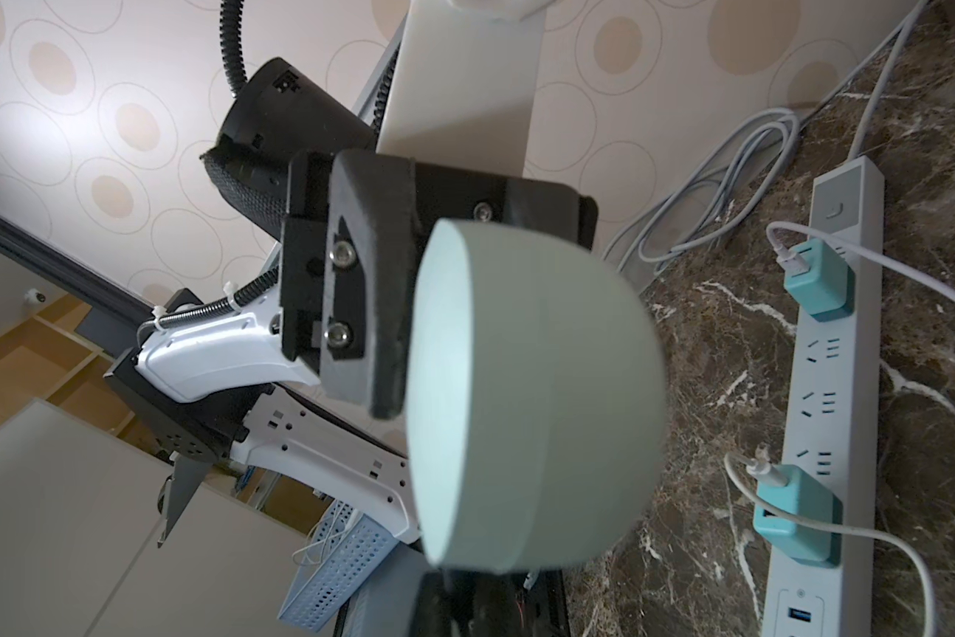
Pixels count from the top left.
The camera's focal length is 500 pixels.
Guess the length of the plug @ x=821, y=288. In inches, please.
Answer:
2.4 inches
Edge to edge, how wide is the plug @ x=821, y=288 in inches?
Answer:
1.7 inches
